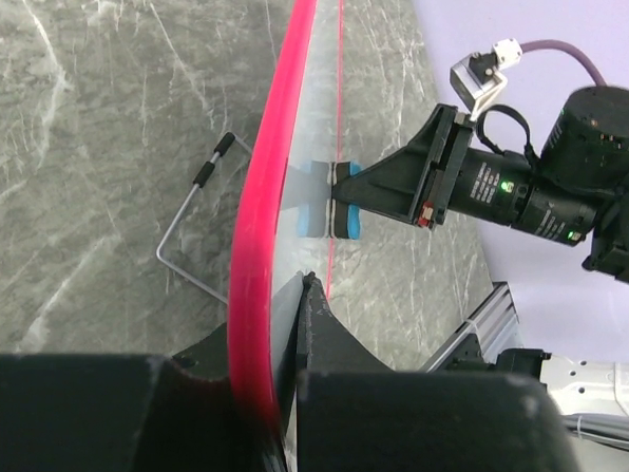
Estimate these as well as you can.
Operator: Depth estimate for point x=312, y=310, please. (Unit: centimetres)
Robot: Somewhere near 11 cm.
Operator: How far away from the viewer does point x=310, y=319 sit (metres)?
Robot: Estimated at 0.10 m.
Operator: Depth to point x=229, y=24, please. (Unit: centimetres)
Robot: About 45 cm.
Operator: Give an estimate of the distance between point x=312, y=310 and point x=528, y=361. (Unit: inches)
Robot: Just about 22 in.
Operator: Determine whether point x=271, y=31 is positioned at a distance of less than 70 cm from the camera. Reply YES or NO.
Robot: YES
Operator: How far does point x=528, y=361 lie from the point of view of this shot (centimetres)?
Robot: That's 56 cm.
